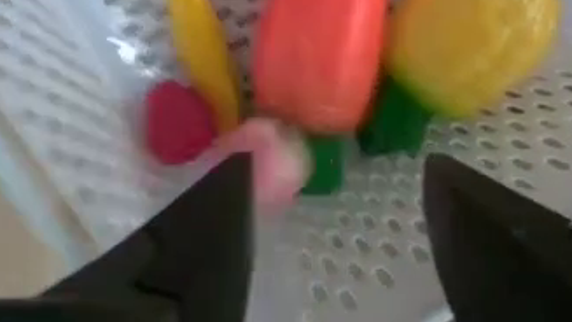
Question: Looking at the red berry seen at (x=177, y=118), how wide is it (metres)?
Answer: About 0.022 m, judging by the image.

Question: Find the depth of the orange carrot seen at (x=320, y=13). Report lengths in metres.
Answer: About 0.162 m from the camera.

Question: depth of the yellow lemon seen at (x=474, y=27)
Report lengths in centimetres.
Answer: Estimated at 16.3 cm.

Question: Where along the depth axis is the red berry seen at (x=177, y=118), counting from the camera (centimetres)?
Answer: It's roughly 17.5 cm from the lens.

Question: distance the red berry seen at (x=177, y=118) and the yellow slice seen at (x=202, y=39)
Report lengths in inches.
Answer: 1.0 in or so.

